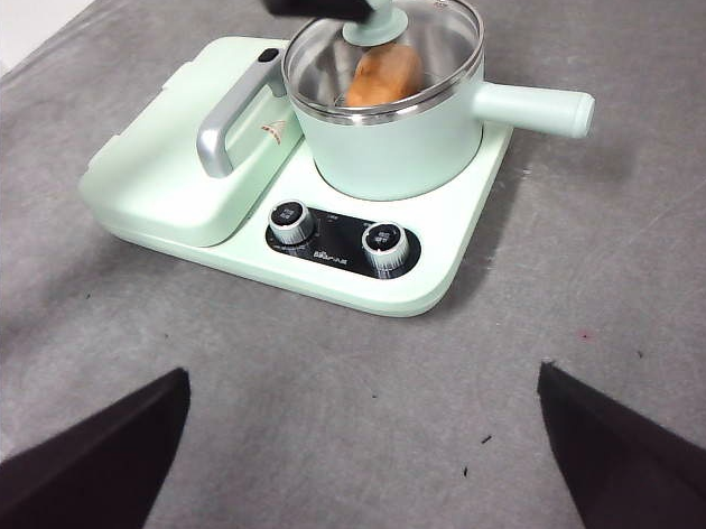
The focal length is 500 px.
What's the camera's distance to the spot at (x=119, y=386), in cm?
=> 43.2 cm.
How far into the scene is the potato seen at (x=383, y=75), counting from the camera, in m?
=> 0.378 m.
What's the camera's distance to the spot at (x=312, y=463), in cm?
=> 35.9 cm.
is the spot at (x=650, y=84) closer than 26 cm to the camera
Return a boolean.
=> False
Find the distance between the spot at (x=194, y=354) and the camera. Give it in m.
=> 0.433 m.
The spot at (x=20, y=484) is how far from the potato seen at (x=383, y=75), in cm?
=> 35.7 cm.
